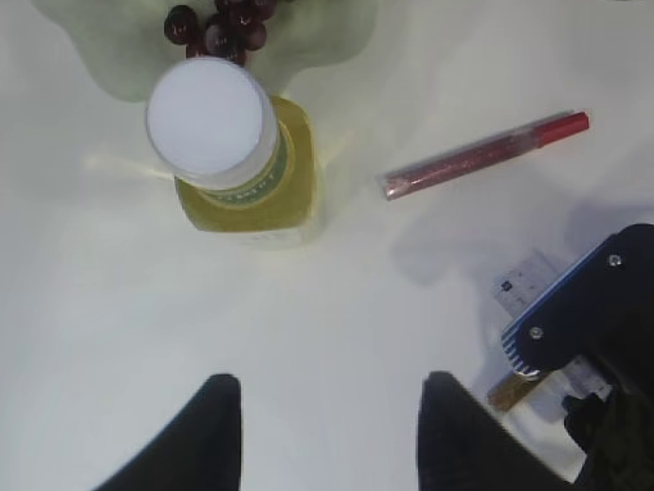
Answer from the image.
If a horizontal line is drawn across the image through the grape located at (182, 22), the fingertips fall below it.
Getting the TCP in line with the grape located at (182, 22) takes 8.5 cm to the left and 6.4 cm up.
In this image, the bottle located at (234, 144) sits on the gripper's left.
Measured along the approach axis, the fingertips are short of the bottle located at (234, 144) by 9.5 cm.
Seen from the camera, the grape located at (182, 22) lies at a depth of 37.8 cm.
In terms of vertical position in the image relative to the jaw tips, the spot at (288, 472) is further down.
